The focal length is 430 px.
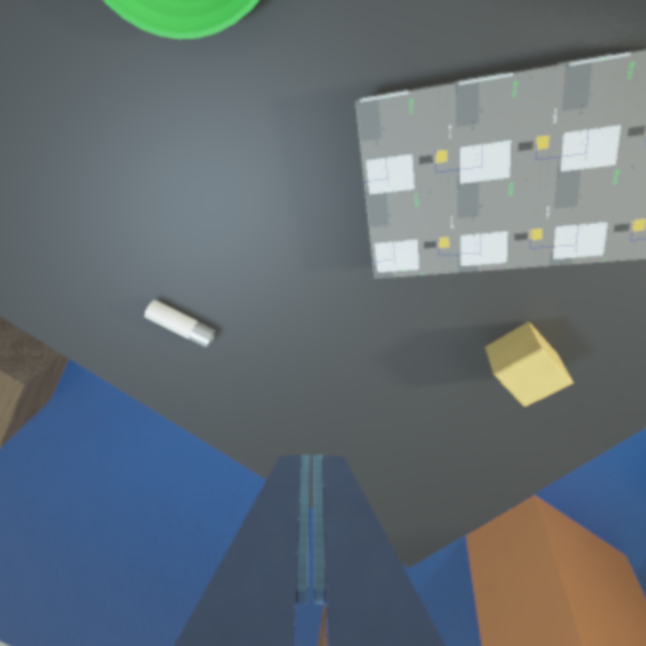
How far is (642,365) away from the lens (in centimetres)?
37.4

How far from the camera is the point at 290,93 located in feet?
0.991

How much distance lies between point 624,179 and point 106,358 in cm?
48.3

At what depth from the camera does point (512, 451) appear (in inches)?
17.42

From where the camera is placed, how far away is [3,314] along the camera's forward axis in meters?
0.454

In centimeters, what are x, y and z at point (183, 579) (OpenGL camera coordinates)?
(-74.9, -135.4, -237.4)

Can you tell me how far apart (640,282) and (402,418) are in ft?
0.750

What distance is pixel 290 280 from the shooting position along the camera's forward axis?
1.250 ft

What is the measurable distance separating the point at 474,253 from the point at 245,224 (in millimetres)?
183

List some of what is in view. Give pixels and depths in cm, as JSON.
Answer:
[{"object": "battery", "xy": [179, 323], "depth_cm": 40.3}, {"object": "cube", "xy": [526, 365], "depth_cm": 34.3}, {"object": "book", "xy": [525, 165], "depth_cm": 28.4}]

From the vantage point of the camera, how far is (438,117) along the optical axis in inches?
10.85

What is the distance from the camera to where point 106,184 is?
35.9 cm

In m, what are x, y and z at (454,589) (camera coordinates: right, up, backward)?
(0.571, -1.158, -2.022)

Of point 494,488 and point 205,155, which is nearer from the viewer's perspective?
point 205,155

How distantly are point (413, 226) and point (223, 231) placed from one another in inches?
6.31

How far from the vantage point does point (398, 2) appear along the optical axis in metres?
0.266

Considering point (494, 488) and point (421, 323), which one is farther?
point (494, 488)

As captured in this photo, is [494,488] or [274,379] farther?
[494,488]
